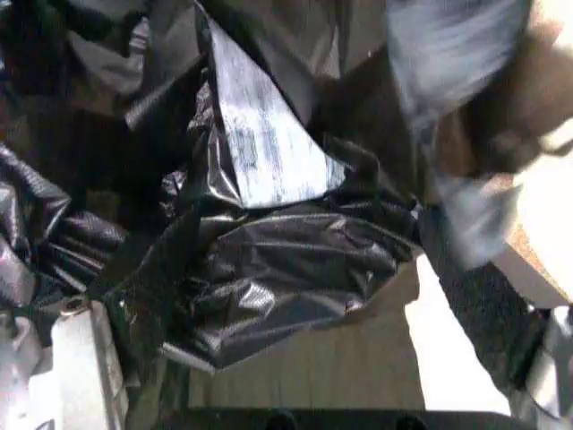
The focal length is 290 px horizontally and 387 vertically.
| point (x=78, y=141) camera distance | 8.7 cm |
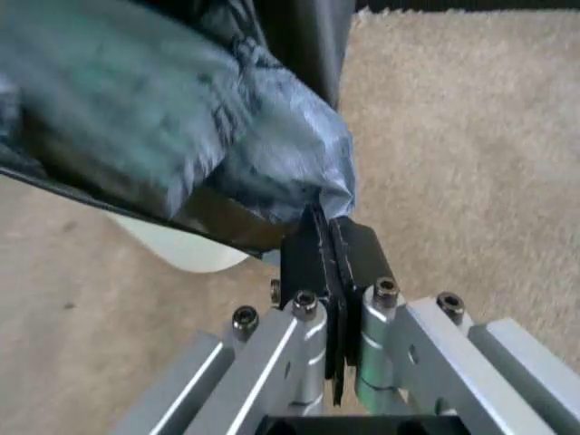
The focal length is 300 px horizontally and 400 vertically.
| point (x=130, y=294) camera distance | 35.5 cm |
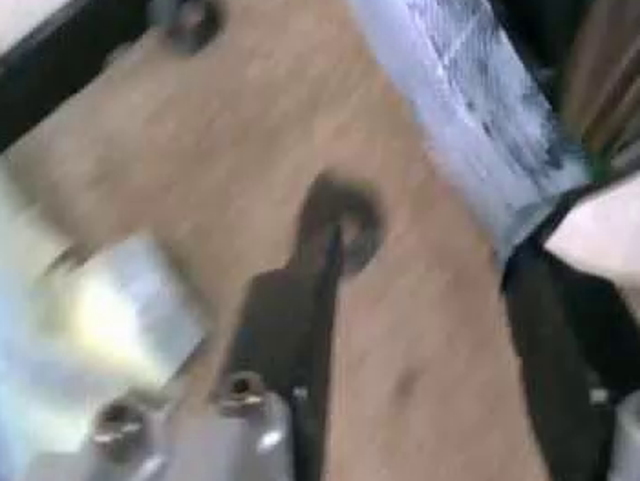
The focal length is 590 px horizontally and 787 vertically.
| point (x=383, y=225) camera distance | 38.2 cm |
